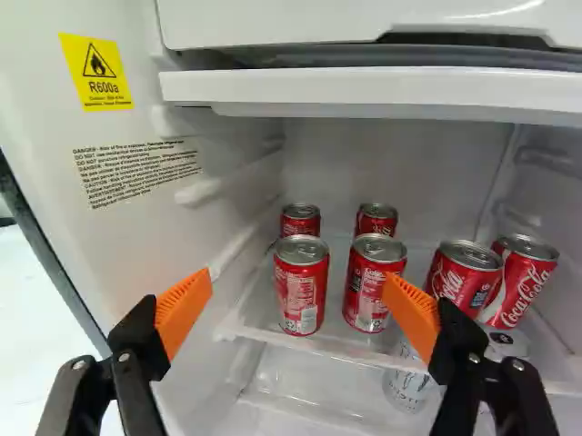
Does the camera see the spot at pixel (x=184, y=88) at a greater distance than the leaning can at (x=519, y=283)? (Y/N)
N

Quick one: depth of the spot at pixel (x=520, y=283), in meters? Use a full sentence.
The spot at pixel (x=520, y=283) sits 0.224 meters from the camera.

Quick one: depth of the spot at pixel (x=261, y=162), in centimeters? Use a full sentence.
The estimated depth of the spot at pixel (x=261, y=162) from the camera is 31.4 centimeters.

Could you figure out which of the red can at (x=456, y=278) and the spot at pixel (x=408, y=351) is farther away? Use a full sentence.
Ranking the red can at (x=456, y=278) and the spot at pixel (x=408, y=351) by depth, the farther comes out as the spot at pixel (x=408, y=351).

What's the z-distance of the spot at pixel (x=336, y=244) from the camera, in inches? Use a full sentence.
In this image, the depth of the spot at pixel (x=336, y=244) is roughly 17.3 inches.

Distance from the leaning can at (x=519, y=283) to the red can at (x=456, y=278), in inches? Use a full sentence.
From the red can at (x=456, y=278) to the leaning can at (x=519, y=283) it is 3.3 inches.

